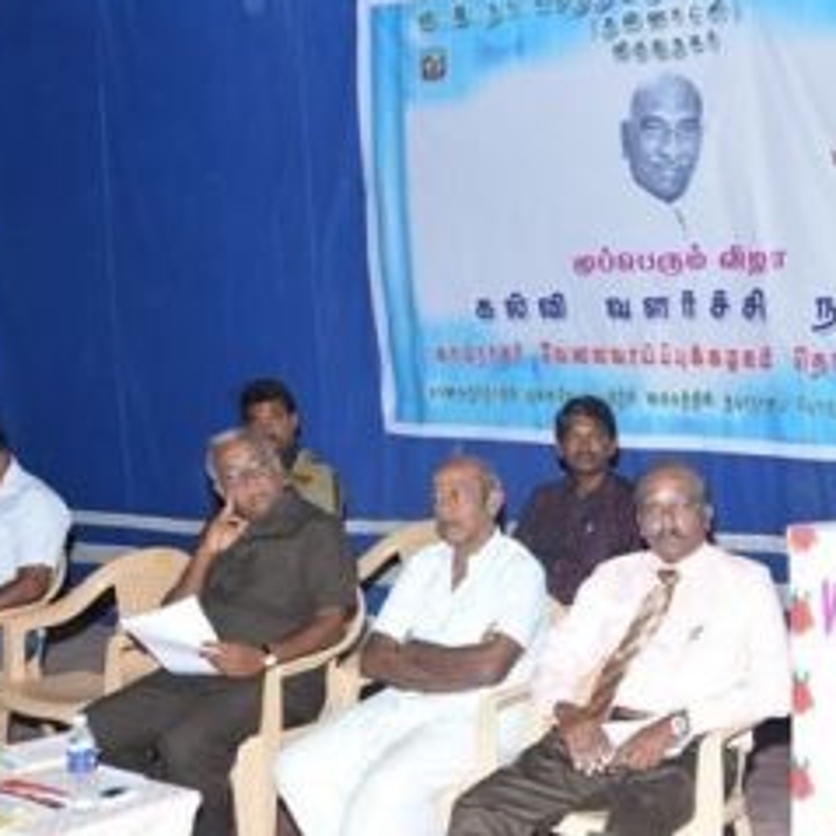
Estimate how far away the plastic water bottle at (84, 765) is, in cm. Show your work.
Edges: (80, 715), (83, 805)
Real span ≈ 17.1 cm
Span in pixels = sqrt((83 - 80)^2 + (805 - 715)^2) = 90 px
Focal length ≈ 1580 px
Depth = focal length * real span / span in pixels = 1580 * 17.1 / 90 = 300.2 cm
